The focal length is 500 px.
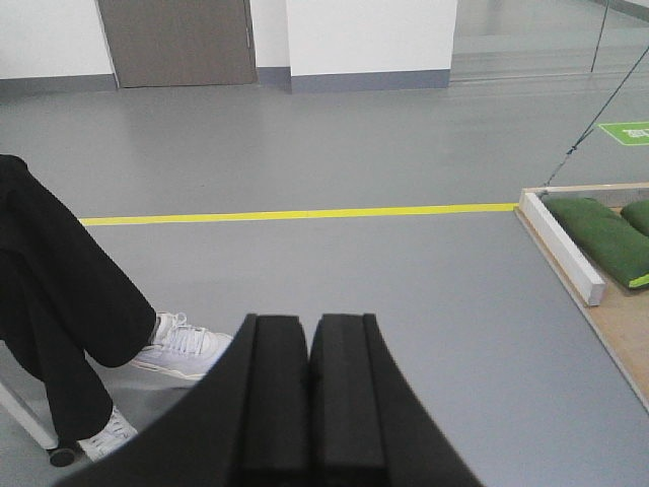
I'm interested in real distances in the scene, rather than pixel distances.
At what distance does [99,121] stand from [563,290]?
2.490 m

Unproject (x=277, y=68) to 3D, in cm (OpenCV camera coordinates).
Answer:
(-22.5, -97.8, 319.4)

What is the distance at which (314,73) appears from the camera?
2.967 meters

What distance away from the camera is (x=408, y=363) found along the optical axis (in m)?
1.236

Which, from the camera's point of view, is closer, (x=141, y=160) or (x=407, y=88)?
(x=141, y=160)

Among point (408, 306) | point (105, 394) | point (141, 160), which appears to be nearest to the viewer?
point (105, 394)

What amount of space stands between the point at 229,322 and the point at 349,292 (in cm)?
35.5

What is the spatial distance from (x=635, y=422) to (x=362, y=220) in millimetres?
992

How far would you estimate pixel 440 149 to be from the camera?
227.5 centimetres

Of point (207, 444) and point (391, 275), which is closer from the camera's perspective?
point (207, 444)

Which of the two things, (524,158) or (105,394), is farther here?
(524,158)

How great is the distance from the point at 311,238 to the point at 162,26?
81.41 inches

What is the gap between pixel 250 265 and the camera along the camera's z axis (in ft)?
5.277

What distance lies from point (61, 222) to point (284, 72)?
8.367 feet

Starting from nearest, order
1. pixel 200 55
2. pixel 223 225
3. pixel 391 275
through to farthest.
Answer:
pixel 391 275 < pixel 223 225 < pixel 200 55

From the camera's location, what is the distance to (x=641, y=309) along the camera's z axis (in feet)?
4.357

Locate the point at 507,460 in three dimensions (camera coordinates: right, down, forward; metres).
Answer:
(0.392, 0.481, 1.011)

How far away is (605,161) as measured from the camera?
83.27 inches

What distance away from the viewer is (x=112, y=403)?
39.04 inches

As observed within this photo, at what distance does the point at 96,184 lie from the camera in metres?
2.167

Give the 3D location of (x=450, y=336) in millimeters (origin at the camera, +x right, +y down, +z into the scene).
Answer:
(361, 300, 1306)

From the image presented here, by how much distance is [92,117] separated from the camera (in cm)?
288.4

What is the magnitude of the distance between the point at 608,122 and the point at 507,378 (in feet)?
5.964
